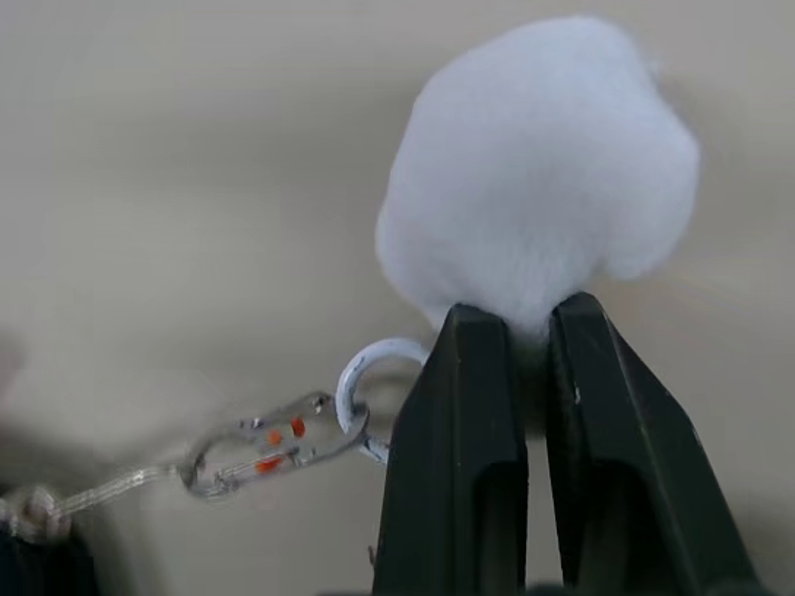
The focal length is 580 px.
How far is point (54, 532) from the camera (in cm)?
11.4
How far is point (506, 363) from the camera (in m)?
0.069
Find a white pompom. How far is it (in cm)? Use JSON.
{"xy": [544, 173], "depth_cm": 8.0}
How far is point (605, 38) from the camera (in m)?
0.088
